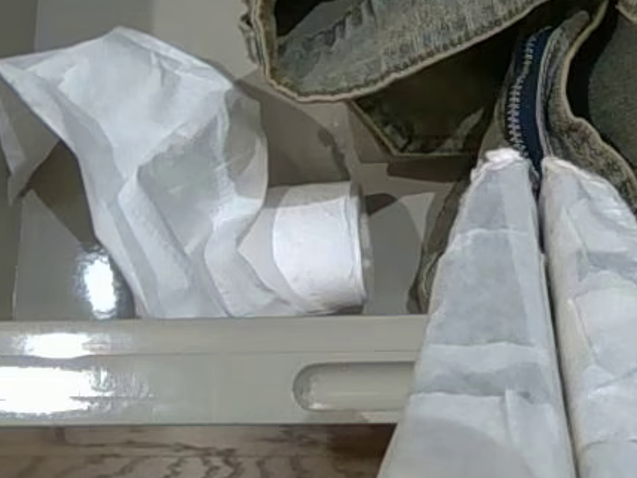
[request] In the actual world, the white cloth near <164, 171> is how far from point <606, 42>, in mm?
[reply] About 188 mm, straight-line.
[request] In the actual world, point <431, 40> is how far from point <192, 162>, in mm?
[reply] About 131 mm, straight-line.
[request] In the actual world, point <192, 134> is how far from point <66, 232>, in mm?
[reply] About 121 mm, straight-line.
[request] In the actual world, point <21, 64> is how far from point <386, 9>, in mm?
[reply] About 169 mm, straight-line.
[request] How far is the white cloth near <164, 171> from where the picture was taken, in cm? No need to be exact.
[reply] It's roughly 41 cm from the lens.
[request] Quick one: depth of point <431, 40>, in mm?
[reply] Approximately 327 mm.
